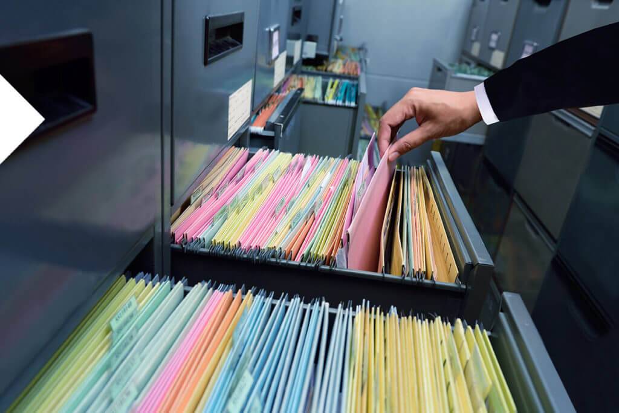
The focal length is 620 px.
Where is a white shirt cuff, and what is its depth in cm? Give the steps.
Position in the image: (485, 105)
Endpoints: (477, 84), (491, 124)
Size in pixels = sqrt((491 - 477)^2 + (124 - 84)^2) = 42 px
Physical size: about 8.0 cm
Depth = focal length * physical size / size in pixels = 620 * 8.0 / 42 = 118.1 cm
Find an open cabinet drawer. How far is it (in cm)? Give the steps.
Position in the image: (361, 281)
Endpoints: (173, 274), (490, 261)
Size in pixels = sqrt((490 - 173)^2 + (274 - 261)^2) = 317 px
Physical size: about 50.6 cm
Depth = focal length * physical size / size in pixels = 620 * 50.6 / 317 = 99.0 cm
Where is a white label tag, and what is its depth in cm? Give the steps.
Position in the image: (239, 108)
Endpoints: (229, 139), (250, 80)
Size in pixels = sqrt((250 - 229)^2 + (139 - 80)^2) = 63 px
Physical size: about 13.2 cm
Depth = focal length * physical size / size in pixels = 620 * 13.2 / 63 = 129.9 cm
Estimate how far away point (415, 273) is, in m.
0.982
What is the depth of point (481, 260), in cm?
94.3
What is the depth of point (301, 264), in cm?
97.9
